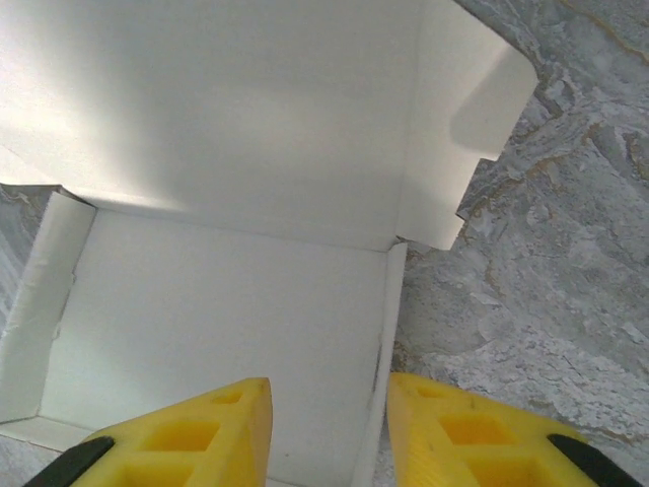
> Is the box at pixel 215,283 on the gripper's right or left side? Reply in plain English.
Compared with the jaws, the box at pixel 215,283 is off to the left.
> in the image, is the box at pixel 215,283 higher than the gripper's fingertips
Yes.
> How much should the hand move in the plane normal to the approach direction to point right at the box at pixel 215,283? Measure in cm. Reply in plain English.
To center the box at pixel 215,283 on the tool axis, the gripper moves 6.5 cm to the left and 4.8 cm down.
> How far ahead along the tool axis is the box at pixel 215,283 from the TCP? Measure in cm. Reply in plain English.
The approach-axis offset between the TCP and the box at pixel 215,283 is 13.2 cm.
